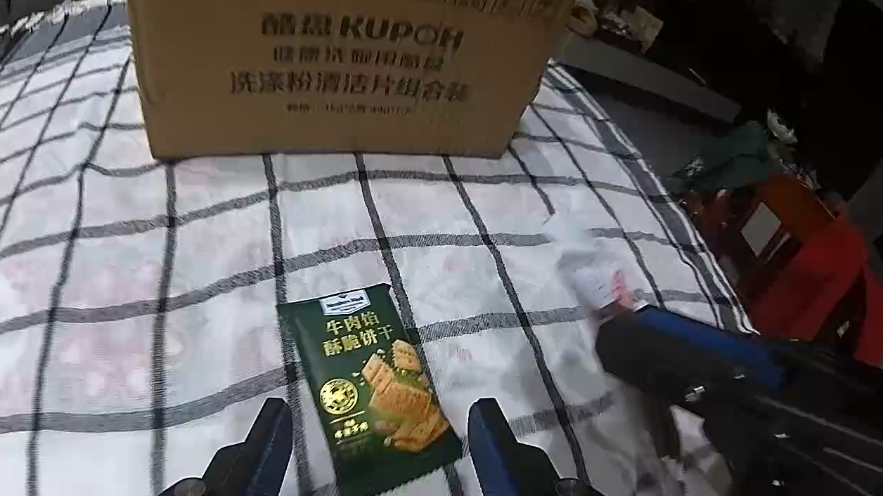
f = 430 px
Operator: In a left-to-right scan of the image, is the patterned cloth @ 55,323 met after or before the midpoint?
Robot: before
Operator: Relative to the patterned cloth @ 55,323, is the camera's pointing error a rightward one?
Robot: yes
